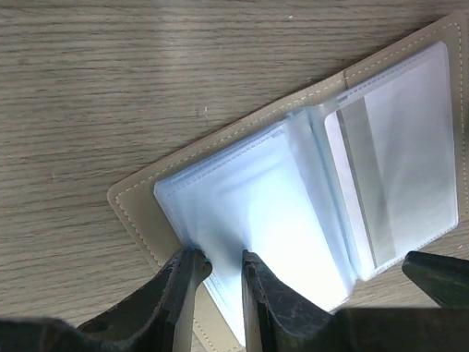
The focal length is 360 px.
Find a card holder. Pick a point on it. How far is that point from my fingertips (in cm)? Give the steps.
Where the fingertips would meet: pixel (217, 260), depth ≈ 14.9 cm
Card holder: pixel (340, 188), depth ≈ 15.7 cm
Ahead = object depth − fingertip depth = 15.7 − 14.9 = 0.8 cm
Right of the fingertips ≈ 5.3 cm
Down from the fingertips ≈ -3.0 cm
Distance = √(ahead² + right² + down²) = √(0.8² + 5.3² + (-3.0)²) = 6.1 cm
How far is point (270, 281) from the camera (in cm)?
10.7
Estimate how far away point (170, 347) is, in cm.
7.9
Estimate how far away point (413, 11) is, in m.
0.143
